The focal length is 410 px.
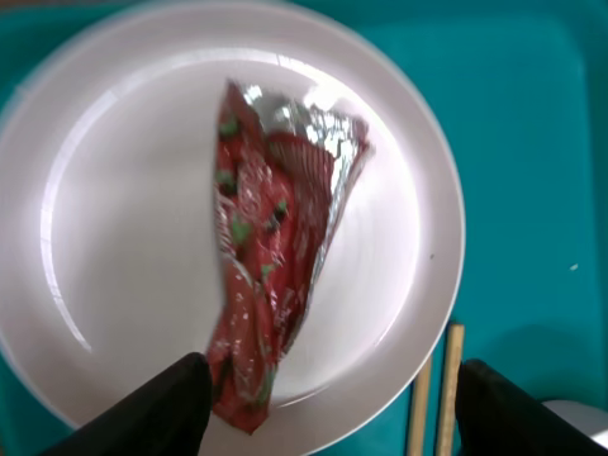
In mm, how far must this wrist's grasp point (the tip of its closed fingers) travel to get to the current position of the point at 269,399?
87

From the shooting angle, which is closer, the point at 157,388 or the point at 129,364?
the point at 157,388

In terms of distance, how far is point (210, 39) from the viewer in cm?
15.7

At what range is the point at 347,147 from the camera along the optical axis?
17.7cm

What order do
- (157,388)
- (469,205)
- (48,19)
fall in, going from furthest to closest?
(469,205) → (48,19) → (157,388)

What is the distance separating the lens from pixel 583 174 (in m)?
0.206

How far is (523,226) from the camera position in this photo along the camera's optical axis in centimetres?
20.4

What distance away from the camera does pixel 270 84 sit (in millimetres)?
167

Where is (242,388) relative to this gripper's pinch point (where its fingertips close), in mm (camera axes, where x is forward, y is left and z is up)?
(72, 31, -31)

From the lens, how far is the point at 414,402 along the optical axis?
0.655ft

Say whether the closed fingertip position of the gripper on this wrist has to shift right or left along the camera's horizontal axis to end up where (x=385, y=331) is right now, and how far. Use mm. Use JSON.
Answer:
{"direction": "right", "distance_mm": 32}

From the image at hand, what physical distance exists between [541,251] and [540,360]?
6.1 centimetres

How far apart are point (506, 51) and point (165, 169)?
167mm

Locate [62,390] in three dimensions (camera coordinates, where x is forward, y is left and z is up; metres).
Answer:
(0.162, 0.091, -0.062)

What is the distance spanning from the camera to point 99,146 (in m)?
0.163

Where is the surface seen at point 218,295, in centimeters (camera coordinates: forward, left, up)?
(18.1, 3.6, -2.9)

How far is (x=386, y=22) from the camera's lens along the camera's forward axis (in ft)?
0.591

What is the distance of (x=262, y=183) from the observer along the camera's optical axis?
0.534 feet

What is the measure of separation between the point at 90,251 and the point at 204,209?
0.154 ft

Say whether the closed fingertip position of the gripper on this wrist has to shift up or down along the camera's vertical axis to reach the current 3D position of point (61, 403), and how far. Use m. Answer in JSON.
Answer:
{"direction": "down", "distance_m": 0.032}

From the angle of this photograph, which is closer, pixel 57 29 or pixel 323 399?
pixel 57 29

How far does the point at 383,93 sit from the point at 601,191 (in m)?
0.136

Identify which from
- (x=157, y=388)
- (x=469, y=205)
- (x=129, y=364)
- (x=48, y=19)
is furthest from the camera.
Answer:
(x=469, y=205)

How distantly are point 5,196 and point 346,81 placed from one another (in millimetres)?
132

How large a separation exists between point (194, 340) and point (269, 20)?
0.133 m

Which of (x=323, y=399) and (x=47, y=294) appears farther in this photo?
(x=323, y=399)

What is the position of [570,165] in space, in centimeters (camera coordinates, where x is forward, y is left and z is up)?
(20.4, -14.0, 3.3)
